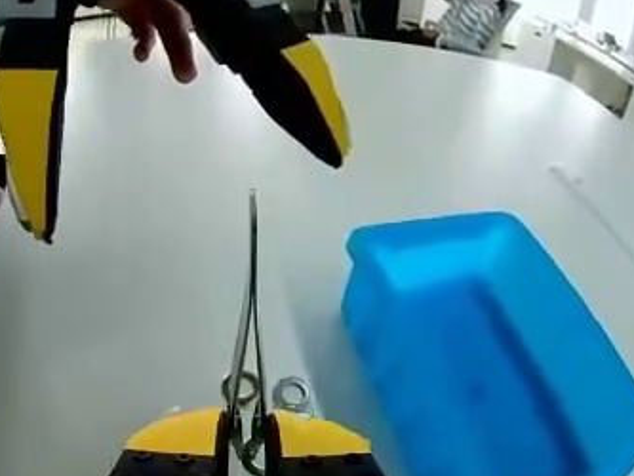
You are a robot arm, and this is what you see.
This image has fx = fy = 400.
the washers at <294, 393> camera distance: 18.3cm.
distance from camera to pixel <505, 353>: 21.7cm.
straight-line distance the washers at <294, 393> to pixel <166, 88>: 37.3cm.
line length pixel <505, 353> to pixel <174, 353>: 18.8cm.
